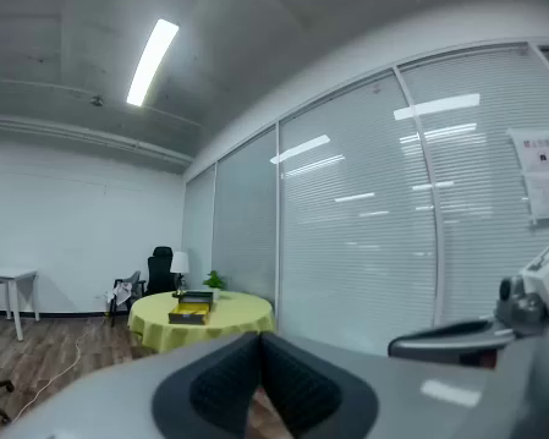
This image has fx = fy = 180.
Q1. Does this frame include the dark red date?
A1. no

Q2. Depth check: which is nearer the camera, the surface at <86, 219> or the surface at <407, 301>?
A2. the surface at <407, 301>

Q3. At what distance from the camera does the surface at <221, 173> appear (cm)? No need to be exact.
A3. around 233 cm

